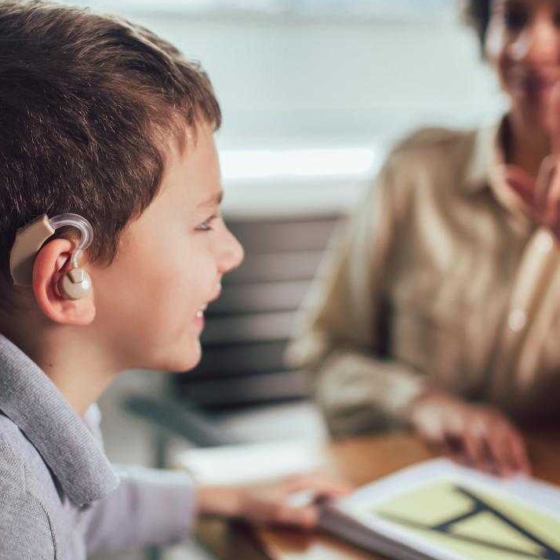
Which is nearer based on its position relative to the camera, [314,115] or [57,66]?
[57,66]

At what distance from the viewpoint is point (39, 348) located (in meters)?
0.64

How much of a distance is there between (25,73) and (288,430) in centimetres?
119

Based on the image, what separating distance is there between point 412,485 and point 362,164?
133 cm

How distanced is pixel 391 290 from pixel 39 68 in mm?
925

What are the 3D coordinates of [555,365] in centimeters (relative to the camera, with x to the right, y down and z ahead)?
(46, 14, 126)

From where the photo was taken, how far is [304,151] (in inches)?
80.7

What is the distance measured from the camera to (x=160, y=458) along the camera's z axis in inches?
60.5

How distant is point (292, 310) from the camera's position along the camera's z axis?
184 centimetres

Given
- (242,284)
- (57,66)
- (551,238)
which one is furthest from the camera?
(242,284)

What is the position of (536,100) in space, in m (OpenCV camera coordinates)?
(0.41, -0.29, 1.22)

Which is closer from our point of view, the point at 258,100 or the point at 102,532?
the point at 102,532

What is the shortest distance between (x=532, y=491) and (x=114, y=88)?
2.19 feet

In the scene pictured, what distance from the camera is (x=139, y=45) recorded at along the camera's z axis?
0.63m

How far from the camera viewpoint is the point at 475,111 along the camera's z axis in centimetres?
224

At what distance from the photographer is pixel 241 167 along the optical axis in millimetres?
1957

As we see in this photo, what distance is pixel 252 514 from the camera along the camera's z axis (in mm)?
860

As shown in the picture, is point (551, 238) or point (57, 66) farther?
point (551, 238)

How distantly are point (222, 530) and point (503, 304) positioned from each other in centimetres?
64

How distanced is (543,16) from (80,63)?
0.84 m

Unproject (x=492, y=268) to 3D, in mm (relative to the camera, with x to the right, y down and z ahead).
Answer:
(360, -19, 1295)

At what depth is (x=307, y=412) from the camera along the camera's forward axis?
1.76 meters

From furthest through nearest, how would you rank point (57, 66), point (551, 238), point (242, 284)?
point (242, 284)
point (551, 238)
point (57, 66)
